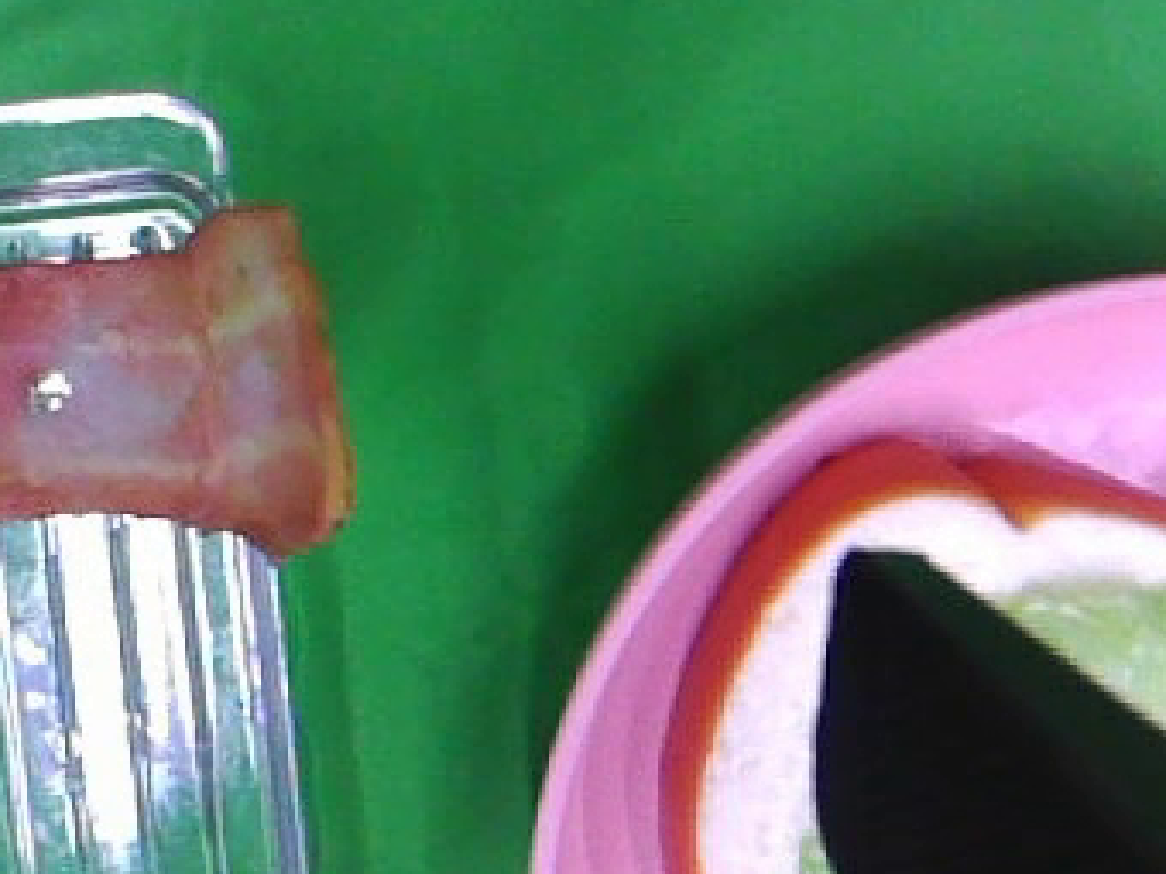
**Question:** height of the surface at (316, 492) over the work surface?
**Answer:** About 0.08 m

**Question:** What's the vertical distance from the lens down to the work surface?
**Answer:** About 0.28 m

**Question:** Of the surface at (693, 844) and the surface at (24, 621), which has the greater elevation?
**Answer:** The surface at (693, 844)

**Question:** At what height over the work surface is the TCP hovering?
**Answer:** About 0.17 m

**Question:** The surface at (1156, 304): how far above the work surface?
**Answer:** About 0.03 m

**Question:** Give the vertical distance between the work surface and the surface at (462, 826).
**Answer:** About 0.00 m

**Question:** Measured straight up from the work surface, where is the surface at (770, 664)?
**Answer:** About 0.02 m

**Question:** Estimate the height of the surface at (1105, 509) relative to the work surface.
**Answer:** About 0.02 m

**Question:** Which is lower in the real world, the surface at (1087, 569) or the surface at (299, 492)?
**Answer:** The surface at (1087, 569)

